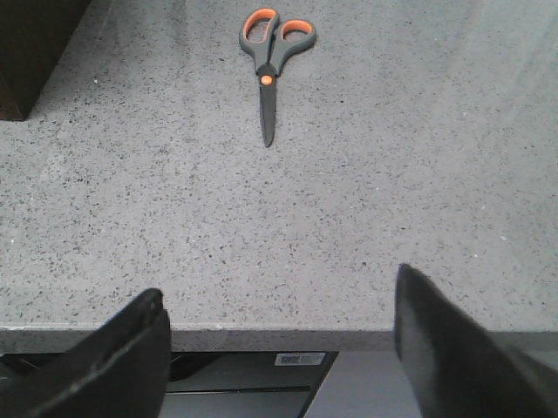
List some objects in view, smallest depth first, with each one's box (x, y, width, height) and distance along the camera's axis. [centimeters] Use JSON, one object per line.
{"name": "dark brown box", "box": [0, 0, 91, 120], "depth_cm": 35.3}
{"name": "gray and orange scissors", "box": [239, 8, 77, 139], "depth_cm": 42.5}

